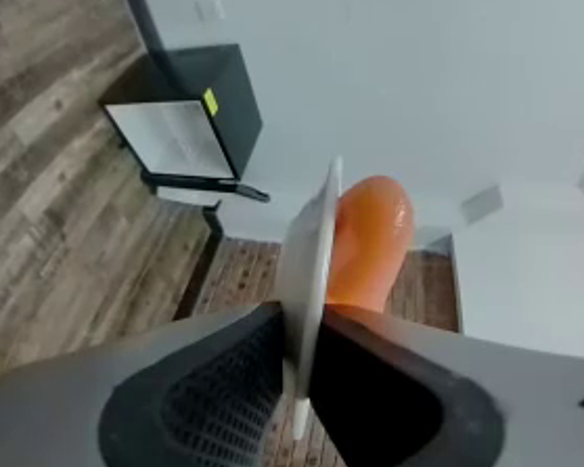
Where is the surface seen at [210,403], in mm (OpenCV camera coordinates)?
(-21, 45, 80)

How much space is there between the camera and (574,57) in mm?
823

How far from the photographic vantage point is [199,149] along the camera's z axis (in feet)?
4.08

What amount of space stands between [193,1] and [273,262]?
1388mm

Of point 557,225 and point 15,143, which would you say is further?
point 557,225

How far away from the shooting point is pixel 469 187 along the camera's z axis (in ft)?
4.88

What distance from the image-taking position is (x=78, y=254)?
105.7 cm

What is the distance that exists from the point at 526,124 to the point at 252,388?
1513mm

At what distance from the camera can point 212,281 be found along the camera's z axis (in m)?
1.81

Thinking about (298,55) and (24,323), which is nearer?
(24,323)

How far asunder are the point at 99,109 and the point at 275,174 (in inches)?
36.74

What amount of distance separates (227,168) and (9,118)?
78.7cm

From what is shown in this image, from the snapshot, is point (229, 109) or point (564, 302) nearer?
point (229, 109)

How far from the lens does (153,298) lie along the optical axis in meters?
1.54

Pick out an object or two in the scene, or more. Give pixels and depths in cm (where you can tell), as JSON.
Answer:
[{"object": "plate", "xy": [304, 246]}, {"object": "carrot", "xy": [367, 237], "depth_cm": 11.2}]

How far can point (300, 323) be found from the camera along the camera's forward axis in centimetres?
10.6

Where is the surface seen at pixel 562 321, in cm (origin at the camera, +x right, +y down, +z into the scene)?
(121.4, 46.7, 122.4)

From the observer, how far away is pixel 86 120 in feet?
3.18
